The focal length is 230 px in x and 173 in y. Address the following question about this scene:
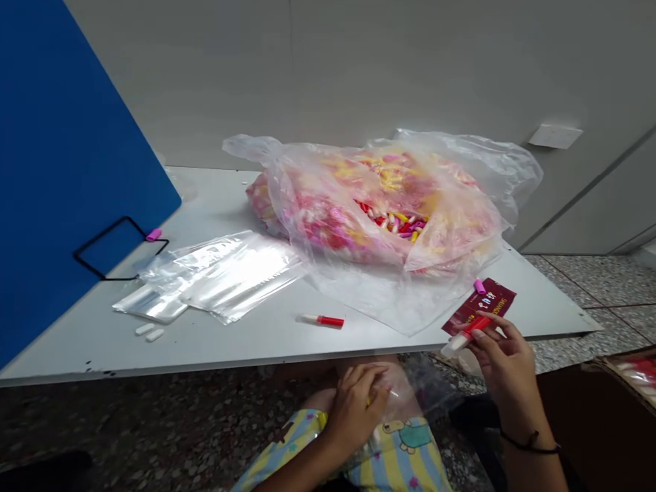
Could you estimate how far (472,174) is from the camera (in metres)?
0.673

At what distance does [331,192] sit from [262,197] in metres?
0.189

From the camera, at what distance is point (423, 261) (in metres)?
0.466

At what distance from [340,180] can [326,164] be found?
0.357 ft

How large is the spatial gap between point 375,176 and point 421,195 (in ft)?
0.581

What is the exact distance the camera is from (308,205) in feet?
1.722

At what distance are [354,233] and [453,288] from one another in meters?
0.253

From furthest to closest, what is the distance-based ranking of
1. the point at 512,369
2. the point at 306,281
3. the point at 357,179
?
the point at 357,179 → the point at 306,281 → the point at 512,369

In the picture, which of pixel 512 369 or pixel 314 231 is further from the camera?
pixel 314 231

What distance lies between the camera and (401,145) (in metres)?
0.794

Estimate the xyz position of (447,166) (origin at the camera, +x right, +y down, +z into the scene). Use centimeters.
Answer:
(35.7, -31.5, 66.2)

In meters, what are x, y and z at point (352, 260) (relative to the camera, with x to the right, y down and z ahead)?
(0.057, 0.045, 0.524)

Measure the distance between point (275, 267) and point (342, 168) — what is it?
0.422 m

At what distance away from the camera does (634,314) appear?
51.23 inches

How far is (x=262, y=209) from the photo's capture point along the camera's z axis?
0.614 meters

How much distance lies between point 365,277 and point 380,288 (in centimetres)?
4.4

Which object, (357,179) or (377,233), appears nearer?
(377,233)

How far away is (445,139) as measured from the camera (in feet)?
2.348

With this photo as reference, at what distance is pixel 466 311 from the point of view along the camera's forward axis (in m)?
0.432

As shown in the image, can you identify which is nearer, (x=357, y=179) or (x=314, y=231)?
(x=314, y=231)

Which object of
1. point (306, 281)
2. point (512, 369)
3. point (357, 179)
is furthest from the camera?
point (357, 179)

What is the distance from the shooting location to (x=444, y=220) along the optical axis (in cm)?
54.5

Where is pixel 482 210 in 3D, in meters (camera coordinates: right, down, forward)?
(0.359, -0.111, 0.501)
